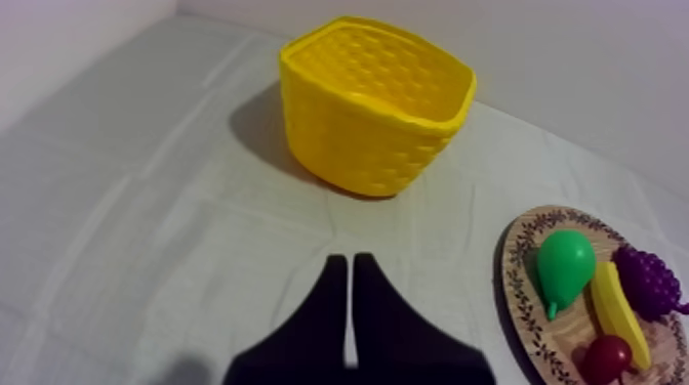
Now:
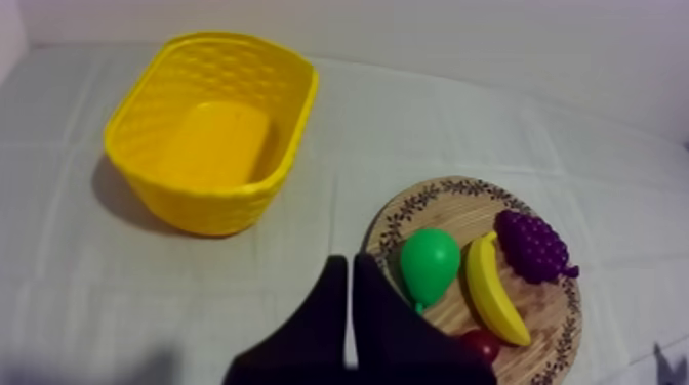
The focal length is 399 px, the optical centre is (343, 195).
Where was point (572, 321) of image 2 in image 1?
[681, 362]
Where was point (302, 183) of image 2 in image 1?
[442, 180]
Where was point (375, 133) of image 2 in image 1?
[506, 162]
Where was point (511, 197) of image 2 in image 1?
[624, 240]
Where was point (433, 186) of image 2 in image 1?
[560, 212]
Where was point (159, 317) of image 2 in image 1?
[277, 250]
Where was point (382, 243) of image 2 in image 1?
[519, 243]
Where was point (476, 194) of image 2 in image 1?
[595, 229]
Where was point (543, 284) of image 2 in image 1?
[654, 323]
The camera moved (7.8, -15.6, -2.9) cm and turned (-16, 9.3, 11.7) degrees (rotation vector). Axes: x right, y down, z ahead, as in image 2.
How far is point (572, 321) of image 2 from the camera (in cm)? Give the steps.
Match in image 1: (681, 362)
Lens distortion: too large to triangulate
Depth by eye ≈ 45.7 cm
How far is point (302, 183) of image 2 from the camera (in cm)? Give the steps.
Match in image 1: (442, 180)
Lens distortion: small
Without the rotation = (442, 180) rotated by (16, -9.3, -11.7) degrees = (362, 52)
Parallax in y = 52 − 183 = -131 px
Pixels from centre = 52 − 195 = -143 px
Depth = (focal length × move down − pixels from centre × move ahead) / parallax = (399 × (-15.6) − (-143) × (-2.9)) / (-131) = (-6224.4 − 414.7) / (-131) = -6639.1 / (-131) = 50.7 cm
